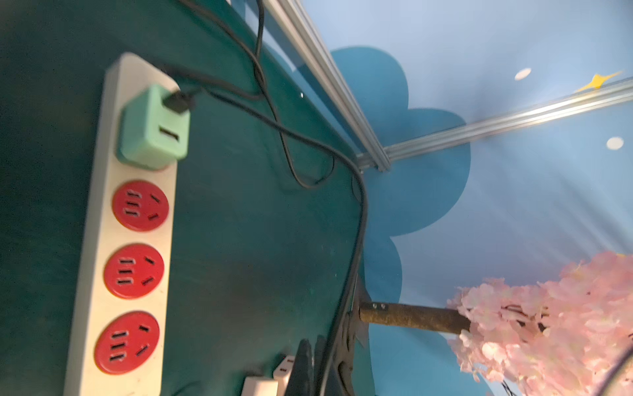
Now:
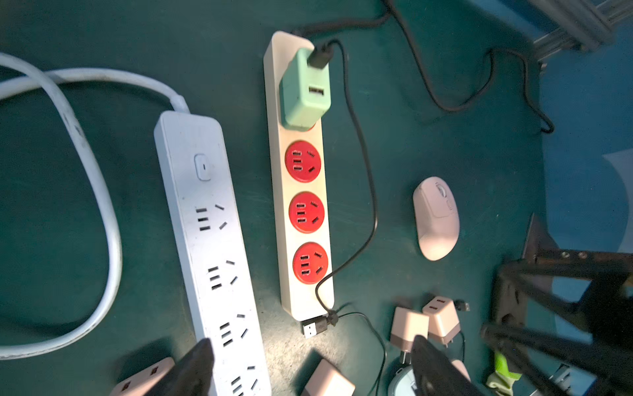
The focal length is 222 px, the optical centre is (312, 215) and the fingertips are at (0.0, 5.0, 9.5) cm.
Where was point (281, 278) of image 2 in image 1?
[70, 371]
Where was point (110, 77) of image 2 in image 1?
out of view
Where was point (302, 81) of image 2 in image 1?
[150, 117]
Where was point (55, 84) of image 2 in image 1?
out of view
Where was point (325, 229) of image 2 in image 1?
[161, 293]
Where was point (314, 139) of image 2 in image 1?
[164, 182]
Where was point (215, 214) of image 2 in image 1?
out of view
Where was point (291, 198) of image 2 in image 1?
[112, 250]
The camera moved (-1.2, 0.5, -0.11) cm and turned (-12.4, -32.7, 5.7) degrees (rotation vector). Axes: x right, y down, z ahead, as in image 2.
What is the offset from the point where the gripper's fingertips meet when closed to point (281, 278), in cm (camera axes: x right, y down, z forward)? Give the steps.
Match in image 1: (70, 371)
Lens distortion: small, but non-square pixels can throw off triangulation
Depth ≈ 21.2 cm
Right of the camera ≈ -2.9 cm
Down from the camera ≈ 5.6 cm
From the fingertips = (right, down, depth) - fingertips = (-2.9, 5.6, 21.2) - (0.0, 5.0, 9.5) = (-2.9, 0.6, 11.7) cm
If I closed now, would that point be between the fingertips? no
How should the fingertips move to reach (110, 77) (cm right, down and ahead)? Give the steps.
Match in image 1: out of view, so can't triangulate
Depth ≈ 16.2 cm
Right of the camera ≈ -14.7 cm
Down from the camera ≈ -9.5 cm
From the fingertips = (right, down, depth) - fingertips = (-14.7, -9.5, 16.2) - (0.0, 5.0, 9.5) = (-14.7, -14.5, 6.7) cm
If I closed now, would that point be between the fingertips? no
